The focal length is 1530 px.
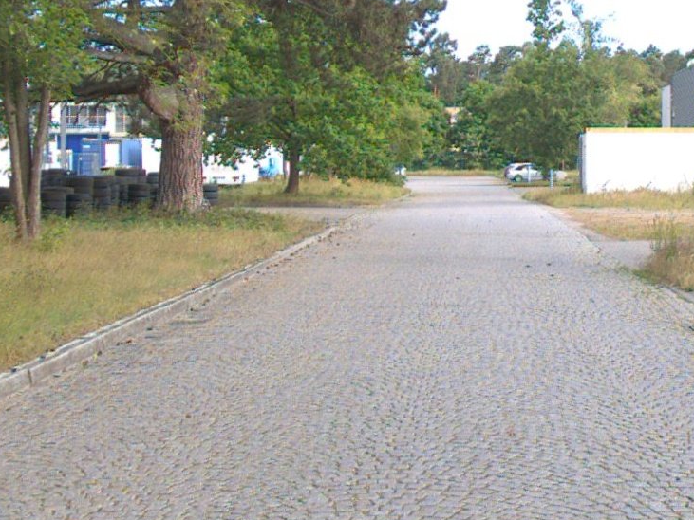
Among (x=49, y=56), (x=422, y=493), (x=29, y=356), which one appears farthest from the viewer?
(x=49, y=56)

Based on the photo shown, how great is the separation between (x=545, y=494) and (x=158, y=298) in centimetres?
1072

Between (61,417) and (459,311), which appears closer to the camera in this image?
(61,417)

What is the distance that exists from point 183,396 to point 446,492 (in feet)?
12.6

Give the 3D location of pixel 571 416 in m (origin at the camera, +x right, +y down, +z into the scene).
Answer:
(1.40, 0.94, 9.57)

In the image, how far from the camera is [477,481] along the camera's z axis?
24.5 feet

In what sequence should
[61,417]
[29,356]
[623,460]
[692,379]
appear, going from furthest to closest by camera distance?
[29,356] → [692,379] → [61,417] → [623,460]

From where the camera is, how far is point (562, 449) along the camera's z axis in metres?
8.40

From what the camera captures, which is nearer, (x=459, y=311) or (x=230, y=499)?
(x=230, y=499)

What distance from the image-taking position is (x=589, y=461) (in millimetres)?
8142

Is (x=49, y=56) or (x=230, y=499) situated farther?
(x=49, y=56)

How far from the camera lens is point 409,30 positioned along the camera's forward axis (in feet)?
133

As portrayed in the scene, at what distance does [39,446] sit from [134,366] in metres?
3.94

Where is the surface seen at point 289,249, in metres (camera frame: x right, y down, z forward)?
(-1.05, -0.20, 28.37)

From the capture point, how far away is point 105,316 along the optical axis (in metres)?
15.2

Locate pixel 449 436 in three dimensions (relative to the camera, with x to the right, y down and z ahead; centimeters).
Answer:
(59, 96, 880)

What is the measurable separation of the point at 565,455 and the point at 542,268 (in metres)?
15.7

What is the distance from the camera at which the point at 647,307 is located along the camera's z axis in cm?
1757

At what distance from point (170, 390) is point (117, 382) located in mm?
900

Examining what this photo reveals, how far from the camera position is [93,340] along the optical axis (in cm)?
1394

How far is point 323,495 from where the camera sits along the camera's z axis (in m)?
7.29

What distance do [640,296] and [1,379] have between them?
9759 mm

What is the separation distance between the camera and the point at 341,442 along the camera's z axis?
8.72m
